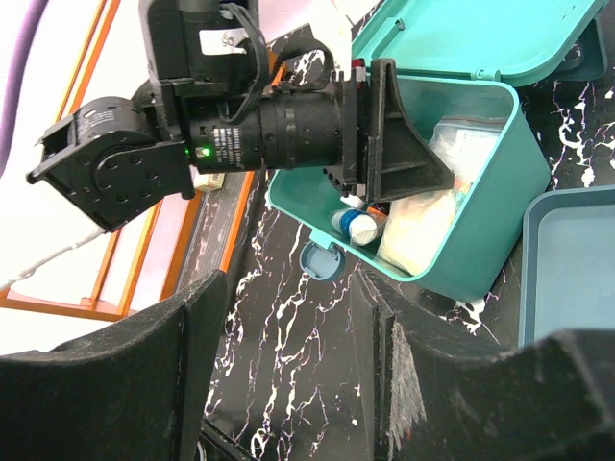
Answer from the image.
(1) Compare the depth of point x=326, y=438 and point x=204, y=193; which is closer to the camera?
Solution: Point x=326, y=438
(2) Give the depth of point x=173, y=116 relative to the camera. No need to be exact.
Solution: 23cm
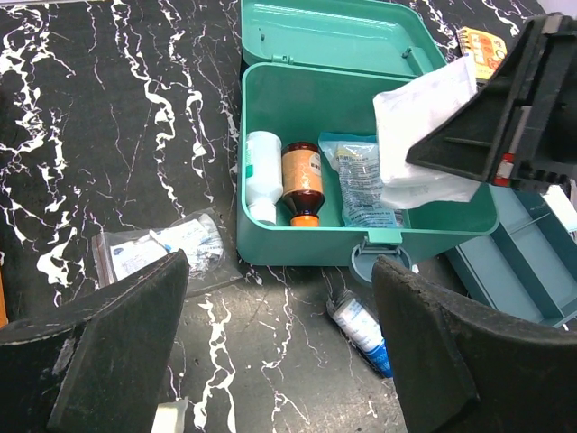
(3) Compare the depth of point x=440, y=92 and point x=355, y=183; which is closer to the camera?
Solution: Point x=440, y=92
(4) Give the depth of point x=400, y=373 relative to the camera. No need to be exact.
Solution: 11cm
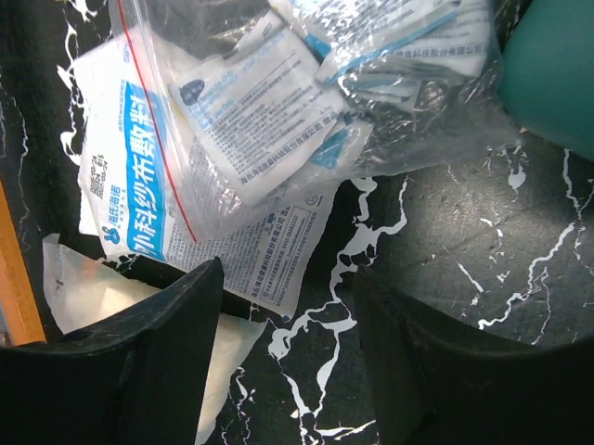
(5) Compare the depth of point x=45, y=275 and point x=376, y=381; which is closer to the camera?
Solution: Point x=376, y=381
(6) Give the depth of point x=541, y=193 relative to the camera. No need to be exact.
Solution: 14cm
